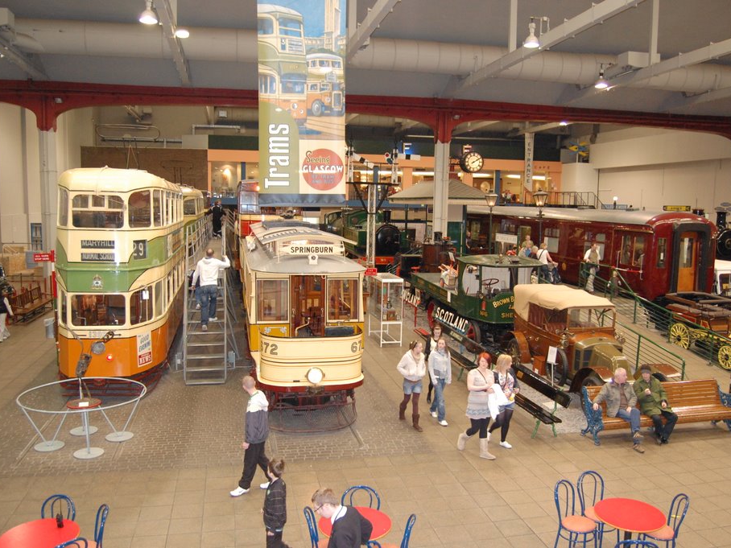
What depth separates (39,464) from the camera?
9353 mm

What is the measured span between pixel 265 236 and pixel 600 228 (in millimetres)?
13801

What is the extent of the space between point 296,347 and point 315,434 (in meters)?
1.66

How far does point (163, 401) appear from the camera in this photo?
1237 cm

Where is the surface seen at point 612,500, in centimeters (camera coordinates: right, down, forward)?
(274, 251, 674)

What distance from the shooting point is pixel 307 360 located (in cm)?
1036

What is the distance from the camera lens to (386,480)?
896cm

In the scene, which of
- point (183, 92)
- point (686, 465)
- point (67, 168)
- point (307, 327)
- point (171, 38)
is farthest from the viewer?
point (67, 168)

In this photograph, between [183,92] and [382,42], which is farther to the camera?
[183,92]

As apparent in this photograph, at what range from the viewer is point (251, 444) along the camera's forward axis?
8.20 meters

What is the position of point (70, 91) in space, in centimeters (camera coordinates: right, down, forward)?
(-1087, -673, 2269)

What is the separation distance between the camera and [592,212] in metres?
23.4

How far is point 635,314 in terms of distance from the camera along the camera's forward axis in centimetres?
1808

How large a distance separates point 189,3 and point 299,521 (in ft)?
53.5

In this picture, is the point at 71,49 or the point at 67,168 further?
the point at 67,168

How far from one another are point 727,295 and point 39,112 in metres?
24.6

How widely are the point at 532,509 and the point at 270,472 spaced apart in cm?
385

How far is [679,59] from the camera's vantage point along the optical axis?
17.5m

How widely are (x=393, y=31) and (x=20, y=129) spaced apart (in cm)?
1782

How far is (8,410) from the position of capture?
11729 mm

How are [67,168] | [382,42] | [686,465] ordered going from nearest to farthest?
[686,465] < [382,42] < [67,168]

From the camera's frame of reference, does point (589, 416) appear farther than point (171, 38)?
No

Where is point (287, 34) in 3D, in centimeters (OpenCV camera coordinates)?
(-156, -479, 1221)
